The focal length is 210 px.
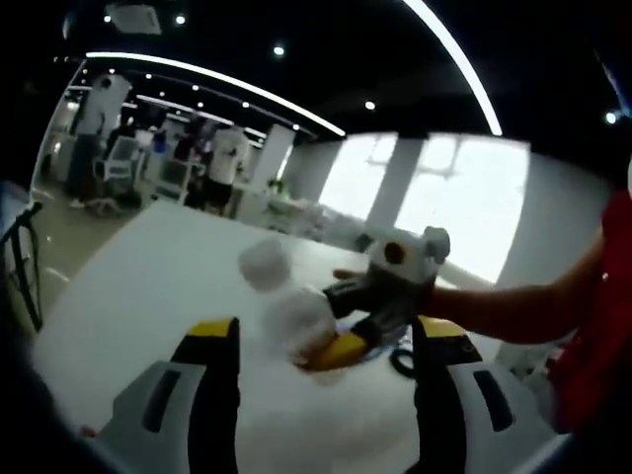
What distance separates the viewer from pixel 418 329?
0.097 meters

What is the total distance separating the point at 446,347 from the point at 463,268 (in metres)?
2.614

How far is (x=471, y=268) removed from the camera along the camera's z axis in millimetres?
2004

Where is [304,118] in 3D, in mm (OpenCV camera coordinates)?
(-526, -3042, 5026)

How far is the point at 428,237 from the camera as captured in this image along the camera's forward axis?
0.689ft

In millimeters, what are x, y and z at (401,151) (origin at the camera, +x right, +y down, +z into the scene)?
(1355, -1403, 3321)

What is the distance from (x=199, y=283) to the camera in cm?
41.7

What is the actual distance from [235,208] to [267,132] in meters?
3.474

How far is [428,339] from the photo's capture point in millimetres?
82

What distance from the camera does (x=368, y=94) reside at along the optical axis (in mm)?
2928

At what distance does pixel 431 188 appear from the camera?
2.722 m

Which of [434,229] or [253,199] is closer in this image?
[434,229]

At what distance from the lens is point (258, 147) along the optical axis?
5.424m

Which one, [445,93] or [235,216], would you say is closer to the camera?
[445,93]

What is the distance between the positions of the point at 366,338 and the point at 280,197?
3476 mm

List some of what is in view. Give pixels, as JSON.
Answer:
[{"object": "tabletop", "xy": [138, 267]}]

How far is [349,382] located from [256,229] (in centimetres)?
93.4

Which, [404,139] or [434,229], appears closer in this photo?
[434,229]
